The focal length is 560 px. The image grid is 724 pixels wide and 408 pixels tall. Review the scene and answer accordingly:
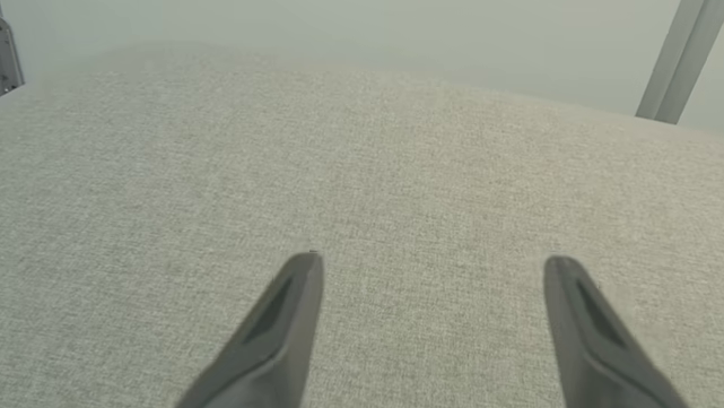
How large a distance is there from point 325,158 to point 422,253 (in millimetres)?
101

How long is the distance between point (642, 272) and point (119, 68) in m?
0.412

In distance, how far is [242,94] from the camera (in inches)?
16.46

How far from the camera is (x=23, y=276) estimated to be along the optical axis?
248 mm

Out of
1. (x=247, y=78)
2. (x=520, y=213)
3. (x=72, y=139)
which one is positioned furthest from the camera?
(x=247, y=78)

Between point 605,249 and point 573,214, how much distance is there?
33mm

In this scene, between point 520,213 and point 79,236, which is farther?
point 520,213

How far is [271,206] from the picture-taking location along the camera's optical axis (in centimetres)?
29.8

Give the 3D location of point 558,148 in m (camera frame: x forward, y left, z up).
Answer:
(0.388, -0.142, 0.041)

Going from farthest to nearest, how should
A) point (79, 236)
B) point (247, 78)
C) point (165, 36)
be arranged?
1. point (165, 36)
2. point (247, 78)
3. point (79, 236)

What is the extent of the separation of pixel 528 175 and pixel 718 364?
0.159 meters

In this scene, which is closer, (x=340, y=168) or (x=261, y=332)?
(x=261, y=332)

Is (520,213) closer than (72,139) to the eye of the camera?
Yes

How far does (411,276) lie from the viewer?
26.1 cm

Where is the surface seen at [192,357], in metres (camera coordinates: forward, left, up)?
(0.219, 0.066, -0.061)

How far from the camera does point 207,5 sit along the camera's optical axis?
832 mm

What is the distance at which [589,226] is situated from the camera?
0.304m

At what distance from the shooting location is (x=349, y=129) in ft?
1.244

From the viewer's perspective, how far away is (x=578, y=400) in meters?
0.079

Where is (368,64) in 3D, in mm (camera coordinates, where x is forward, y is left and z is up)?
(830, -12, 205)

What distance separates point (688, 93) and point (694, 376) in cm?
69.4

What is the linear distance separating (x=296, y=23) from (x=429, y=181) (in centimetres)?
56.5

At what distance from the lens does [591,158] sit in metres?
0.380
